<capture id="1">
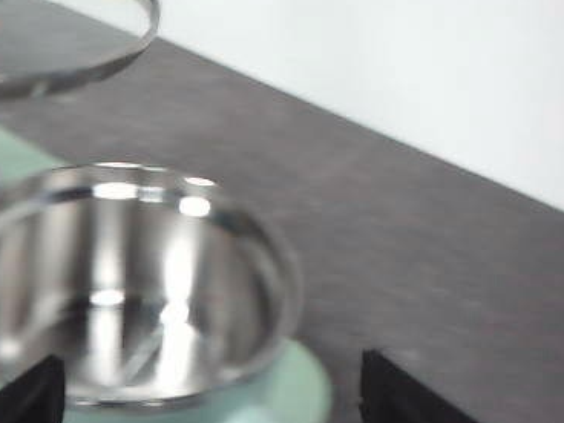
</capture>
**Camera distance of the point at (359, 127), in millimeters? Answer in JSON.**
{"estimate_mm": 757}

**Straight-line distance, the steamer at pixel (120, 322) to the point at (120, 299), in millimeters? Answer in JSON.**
{"estimate_mm": 13}

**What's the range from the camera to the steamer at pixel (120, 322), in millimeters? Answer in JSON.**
{"estimate_mm": 366}

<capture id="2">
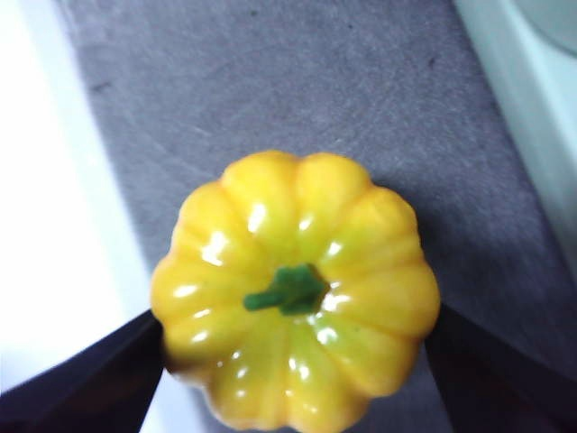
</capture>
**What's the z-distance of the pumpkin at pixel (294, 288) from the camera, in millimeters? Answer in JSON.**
{"estimate_mm": 93}

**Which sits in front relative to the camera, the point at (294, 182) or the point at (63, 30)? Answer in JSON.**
{"estimate": "point at (294, 182)"}

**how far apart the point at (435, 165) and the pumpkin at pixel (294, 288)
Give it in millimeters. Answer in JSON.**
{"estimate_mm": 94}

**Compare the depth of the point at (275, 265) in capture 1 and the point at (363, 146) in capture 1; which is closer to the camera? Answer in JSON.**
{"estimate": "point at (275, 265) in capture 1"}

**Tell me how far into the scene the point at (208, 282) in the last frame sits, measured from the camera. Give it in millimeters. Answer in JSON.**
{"estimate_mm": 95}

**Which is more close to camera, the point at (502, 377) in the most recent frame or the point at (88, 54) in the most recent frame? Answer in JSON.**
{"estimate": "point at (502, 377) in the most recent frame"}

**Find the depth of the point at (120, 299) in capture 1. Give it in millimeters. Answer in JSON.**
{"estimate_mm": 371}

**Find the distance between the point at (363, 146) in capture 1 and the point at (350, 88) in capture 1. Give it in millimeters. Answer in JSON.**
{"estimate_mm": 76}

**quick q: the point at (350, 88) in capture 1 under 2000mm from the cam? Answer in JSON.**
{"estimate": true}

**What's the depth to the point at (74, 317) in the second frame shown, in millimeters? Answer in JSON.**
{"estimate_mm": 175}

